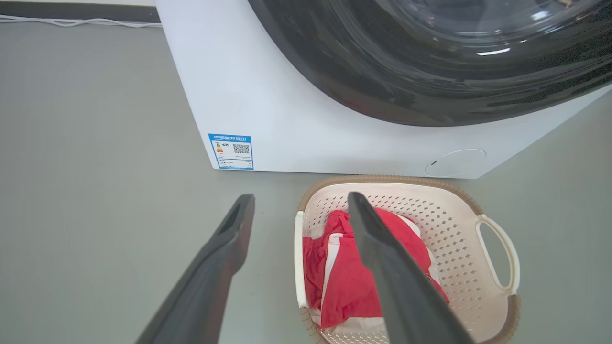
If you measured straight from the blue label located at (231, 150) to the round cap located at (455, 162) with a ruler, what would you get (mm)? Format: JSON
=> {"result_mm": 455}
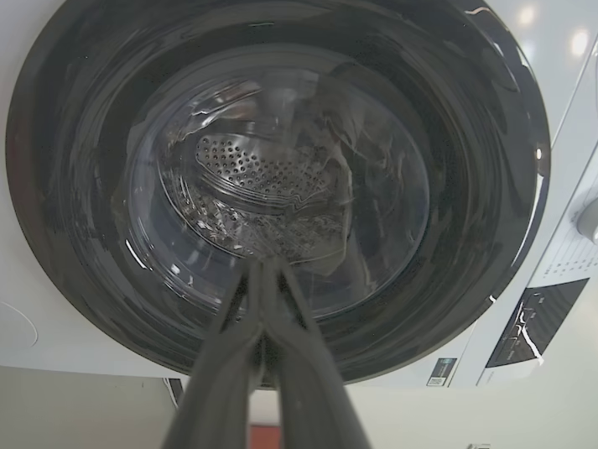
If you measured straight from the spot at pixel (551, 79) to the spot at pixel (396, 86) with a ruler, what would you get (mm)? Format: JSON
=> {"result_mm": 121}
